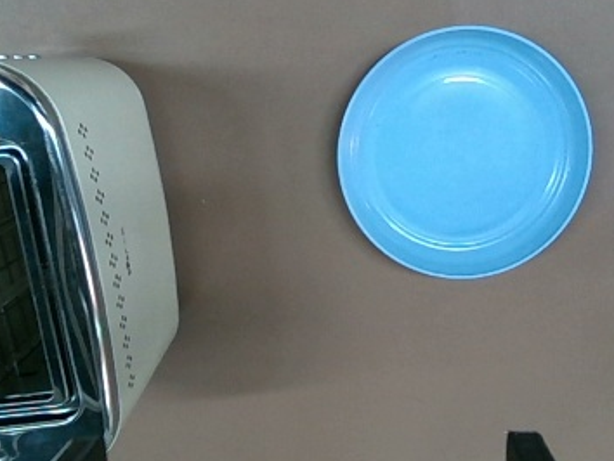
1. Suppose a fan blew on the toaster @ x=19, y=158 from the side that faces the centre of the picture. Which way would it get pushed, right or left? Return JSON.
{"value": "left"}
2. If the robot kept only the left half of the image, would the blue plate @ x=465, y=132 still be visible? Return JSON.
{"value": "no"}
3. A crop window starts centred on the image; to move it farther from the toaster @ x=19, y=158, should it slide left or right? Return JSON.
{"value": "right"}
